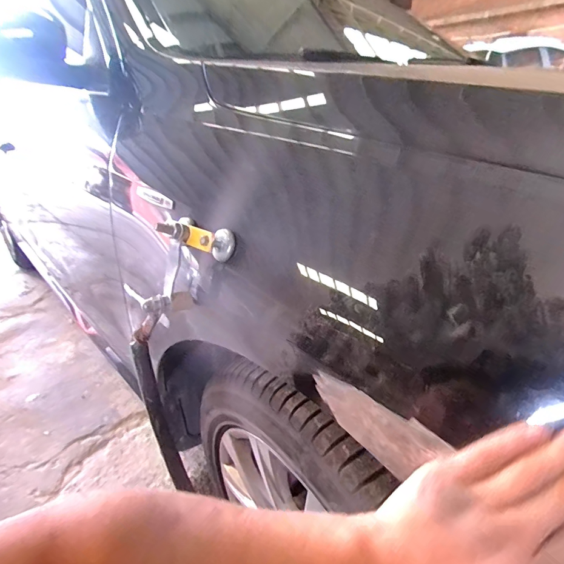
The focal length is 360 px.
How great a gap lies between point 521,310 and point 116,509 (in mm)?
309

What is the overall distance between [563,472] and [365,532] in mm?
119

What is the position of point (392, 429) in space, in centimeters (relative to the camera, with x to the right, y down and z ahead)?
(7.9, 10.6, 26.2)

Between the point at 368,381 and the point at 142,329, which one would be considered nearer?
the point at 368,381

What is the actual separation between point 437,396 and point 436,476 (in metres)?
0.05

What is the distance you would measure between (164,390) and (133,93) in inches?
24.53

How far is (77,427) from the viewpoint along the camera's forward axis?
1199 millimetres

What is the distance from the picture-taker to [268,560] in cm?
23.2

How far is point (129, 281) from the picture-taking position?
2.037 ft

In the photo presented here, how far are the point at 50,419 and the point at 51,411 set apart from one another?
35mm

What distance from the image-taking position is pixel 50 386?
1395mm

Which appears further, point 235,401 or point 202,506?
point 235,401

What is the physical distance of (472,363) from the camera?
0.24m

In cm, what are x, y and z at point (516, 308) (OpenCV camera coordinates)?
(14.8, 1.7, 23.0)

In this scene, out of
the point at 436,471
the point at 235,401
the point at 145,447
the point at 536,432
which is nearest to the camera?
the point at 536,432

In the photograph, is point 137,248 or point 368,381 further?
point 137,248

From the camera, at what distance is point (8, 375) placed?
4.748 feet

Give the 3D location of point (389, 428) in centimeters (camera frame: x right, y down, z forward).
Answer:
(7.7, 10.6, 26.4)

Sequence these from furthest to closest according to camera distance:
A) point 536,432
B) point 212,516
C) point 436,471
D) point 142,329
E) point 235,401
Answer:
point 235,401
point 142,329
point 212,516
point 436,471
point 536,432

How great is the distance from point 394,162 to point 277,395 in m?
0.31

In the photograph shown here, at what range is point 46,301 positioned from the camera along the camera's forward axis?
1994 mm

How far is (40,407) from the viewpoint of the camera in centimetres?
128.2

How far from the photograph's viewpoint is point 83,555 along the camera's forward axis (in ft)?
0.81
